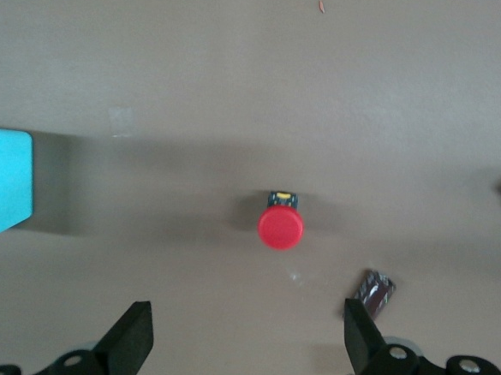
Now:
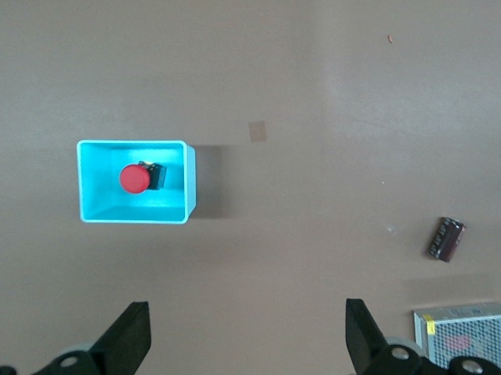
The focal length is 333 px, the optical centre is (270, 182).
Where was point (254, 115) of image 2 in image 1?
[118, 97]
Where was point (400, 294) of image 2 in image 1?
[300, 360]
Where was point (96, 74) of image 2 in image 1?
out of view
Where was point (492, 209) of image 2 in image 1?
[438, 266]
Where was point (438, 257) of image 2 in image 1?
hidden
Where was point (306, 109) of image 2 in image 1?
[191, 96]
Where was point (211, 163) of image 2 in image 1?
[55, 158]
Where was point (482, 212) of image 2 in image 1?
[423, 269]
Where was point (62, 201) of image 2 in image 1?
out of view
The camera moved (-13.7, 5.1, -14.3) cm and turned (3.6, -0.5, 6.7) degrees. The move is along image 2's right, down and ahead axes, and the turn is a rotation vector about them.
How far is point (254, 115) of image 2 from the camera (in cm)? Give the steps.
In image 1: (118, 97)
Lens distortion: small
With the camera's turn undone = (118, 97) rotated by (-3.6, 0.5, -6.7) degrees = (116, 137)
Shift in x = 116 - 254 = -138 px
Pixels from centre = 116 - 270 = -154 px
Depth = (focal length * move right - pixels from centre * move ahead) / shift = (333 * (-13.7) - (-154) * (-14.3)) / (-138) = (-4562.1 - 2202.2) / (-138) = -6764.3 / (-138) = 49.0 cm
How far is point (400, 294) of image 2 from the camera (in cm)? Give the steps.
In image 1: (300, 360)
Lens distortion: small
With the camera's turn undone = (300, 360) rotated by (-3.6, 0.5, -6.7) degrees = (327, 383)
Shift in y = 383 - 294 = 89 px
Pixels from centre = 383 - 182 = 201 px
Depth = (focal length * move down - pixels from centre * move ahead) / shift = (333 * 5.1 - 201 * (-14.3)) / 89 = (1698.3 - (-2874.3)) / 89 = 4572.6 / 89 = 51.4 cm
